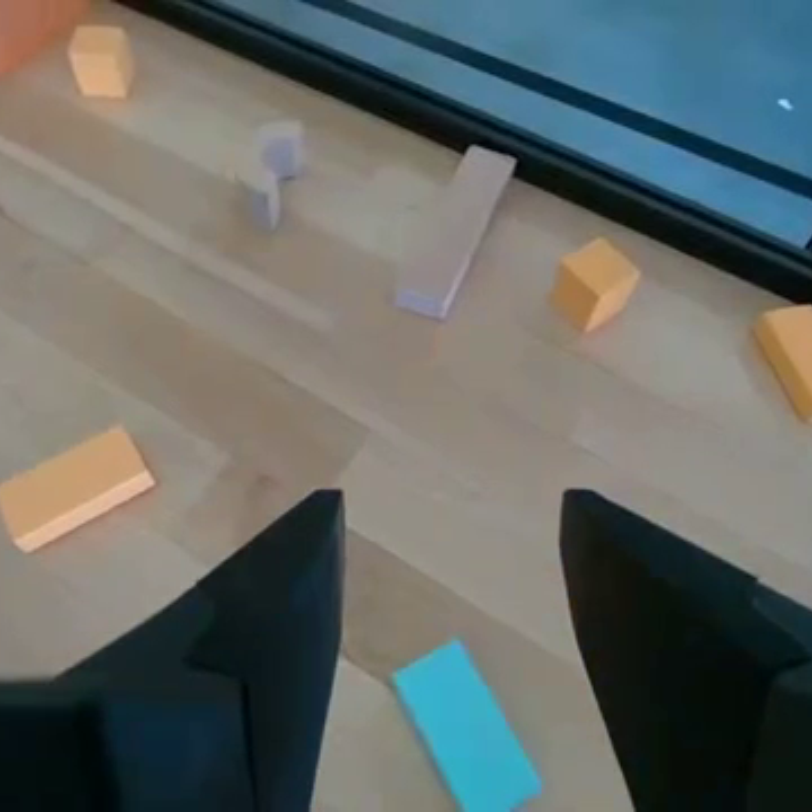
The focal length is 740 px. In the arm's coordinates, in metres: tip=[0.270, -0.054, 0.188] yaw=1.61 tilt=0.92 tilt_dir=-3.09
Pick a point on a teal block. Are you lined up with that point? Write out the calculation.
Teal block: at (465, 722)
Going straight down, the gripper lands at: (430, 729)
Error right in the image: about 0.013 m
Error up in the image: about 0.002 m
Image right, in the arm's axes = (cos(yaw), sin(yaw)) = (cos(1.61), sin(1.61)) = (-0.039, 0.999)
Image up, in the arm's axes = (-sin(yaw), cos(yaw)) = (-0.999, -0.039)
Move = error right * image right + error up * image up = 0.013 * (-0.039, 0.999) + 0.002 * (-0.999, -0.039) = (-0.003, 0.013) m
Goal = tip + move = (0.270, -0.054) + (-0.003, 0.013) = (0.267, -0.041) m
Distance to move = sqrt((-0.003)^2 + 0.013^2) = 0.013 m
Lined up (within 0.02 m)? 0.013 < 0.02, so yes
